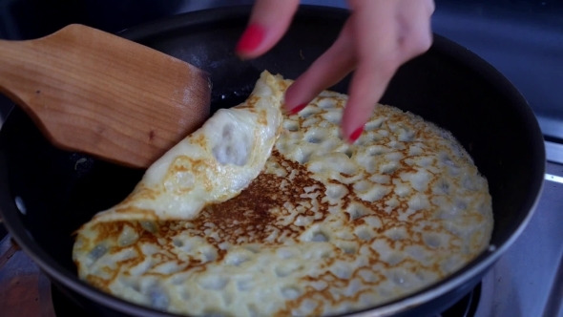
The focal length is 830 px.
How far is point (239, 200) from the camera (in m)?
0.43
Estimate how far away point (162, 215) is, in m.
0.40
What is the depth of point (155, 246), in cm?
40.0
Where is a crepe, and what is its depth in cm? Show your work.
Position in the image: (207, 161)
Opposite edges: (94, 221), (281, 98)
Size in pixels = sqrt((281 - 94)**2 + (221 - 98)**2) = 224 px
Physical size ~ 11.5 cm
Depth = focal length * physical size / size in pixels = 830 * 11.5 / 224 = 42.6 cm
